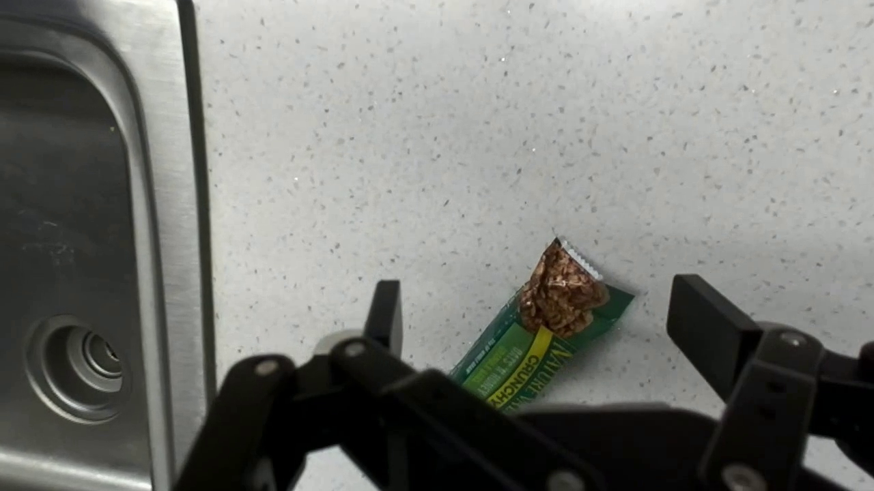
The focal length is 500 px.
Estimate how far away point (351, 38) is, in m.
0.242
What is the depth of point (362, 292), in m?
0.276
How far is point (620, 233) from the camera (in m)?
0.247
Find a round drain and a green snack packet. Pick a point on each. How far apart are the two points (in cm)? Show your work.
Round drain: pixel (77, 370), depth: about 51.3 cm
Green snack packet: pixel (565, 307), depth: about 24.7 cm
Difference across the image: about 44.7 cm
Depth difference = 51.3 - 24.7 = 26.6 cm
Distance = sqrt(difference across the image^2 + depth difference^2) = sqrt(44.7^2 + 26.6^2) = 52.0 cm
